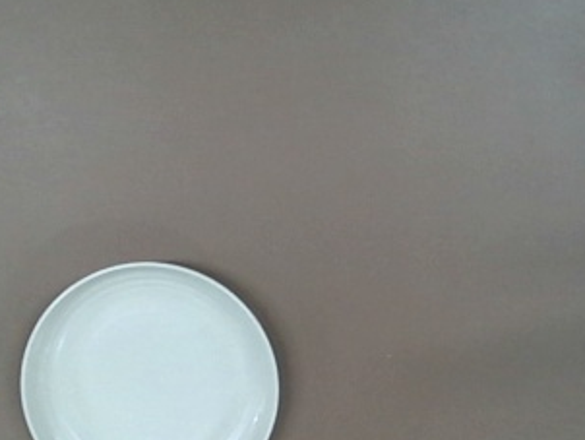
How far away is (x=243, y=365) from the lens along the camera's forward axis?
57.9 cm

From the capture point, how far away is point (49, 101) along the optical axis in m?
0.56

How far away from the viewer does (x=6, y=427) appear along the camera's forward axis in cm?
57.8

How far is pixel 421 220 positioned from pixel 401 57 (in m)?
0.12

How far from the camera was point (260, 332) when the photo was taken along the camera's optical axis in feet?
1.85

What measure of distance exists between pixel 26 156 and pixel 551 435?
0.47m

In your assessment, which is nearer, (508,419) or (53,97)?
(53,97)

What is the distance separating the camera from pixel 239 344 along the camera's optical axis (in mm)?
576

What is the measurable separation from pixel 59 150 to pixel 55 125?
0.063 ft

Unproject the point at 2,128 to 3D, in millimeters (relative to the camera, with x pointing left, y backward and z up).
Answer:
(221, -559, 69)

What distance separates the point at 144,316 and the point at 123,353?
3.5cm

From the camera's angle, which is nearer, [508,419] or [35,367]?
[35,367]

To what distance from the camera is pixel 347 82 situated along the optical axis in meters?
0.57

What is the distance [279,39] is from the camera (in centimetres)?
56.7

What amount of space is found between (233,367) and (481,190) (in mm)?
233

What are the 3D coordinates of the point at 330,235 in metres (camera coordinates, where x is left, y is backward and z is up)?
(-0.028, -0.581, -0.013)

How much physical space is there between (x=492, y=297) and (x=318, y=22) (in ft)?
0.81

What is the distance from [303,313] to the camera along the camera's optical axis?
0.58 meters

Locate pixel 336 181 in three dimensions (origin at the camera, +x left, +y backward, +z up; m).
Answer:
(-0.032, -0.578, 0.029)

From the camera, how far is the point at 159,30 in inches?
22.09
